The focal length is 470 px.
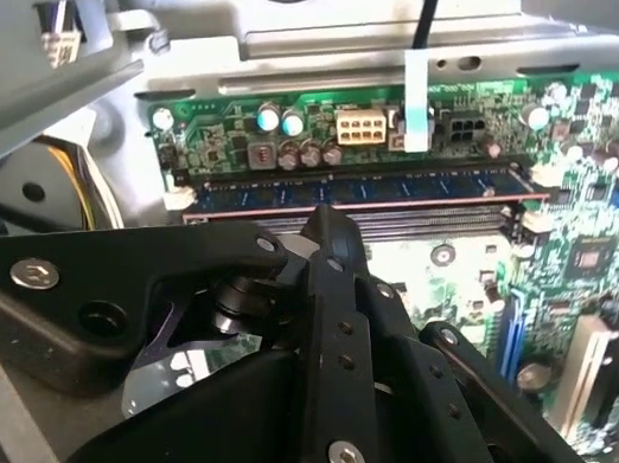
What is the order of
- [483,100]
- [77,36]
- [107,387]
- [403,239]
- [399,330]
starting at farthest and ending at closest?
[403,239]
[483,100]
[77,36]
[399,330]
[107,387]

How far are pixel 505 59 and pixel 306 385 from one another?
171mm

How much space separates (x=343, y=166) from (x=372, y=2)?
0.211 feet

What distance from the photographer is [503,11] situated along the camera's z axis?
18.6 centimetres

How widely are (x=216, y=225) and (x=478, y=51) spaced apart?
0.141 meters

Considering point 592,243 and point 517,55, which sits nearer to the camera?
point 517,55

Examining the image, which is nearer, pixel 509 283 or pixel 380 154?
pixel 380 154

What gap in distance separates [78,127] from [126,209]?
2.28 inches

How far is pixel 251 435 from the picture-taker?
6.8 cm

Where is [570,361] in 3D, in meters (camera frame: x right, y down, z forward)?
(0.142, 0.071, 0.250)

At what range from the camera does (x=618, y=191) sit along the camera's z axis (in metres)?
0.204

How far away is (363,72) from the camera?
0.192 metres

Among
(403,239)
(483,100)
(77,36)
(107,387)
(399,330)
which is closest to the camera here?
(107,387)

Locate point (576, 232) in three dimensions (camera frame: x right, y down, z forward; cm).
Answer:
(12.6, 0.1, 21.8)

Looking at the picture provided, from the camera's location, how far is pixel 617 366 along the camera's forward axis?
9.90 inches

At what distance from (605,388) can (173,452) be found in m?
0.280

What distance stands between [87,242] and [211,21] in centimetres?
13.6

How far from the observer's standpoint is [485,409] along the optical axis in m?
0.098

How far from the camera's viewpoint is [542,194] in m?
0.171

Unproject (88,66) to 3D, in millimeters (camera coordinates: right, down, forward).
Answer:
(-69, -51, 147)

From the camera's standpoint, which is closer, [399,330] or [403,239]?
[399,330]

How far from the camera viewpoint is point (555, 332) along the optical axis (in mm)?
248

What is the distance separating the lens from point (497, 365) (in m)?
0.252
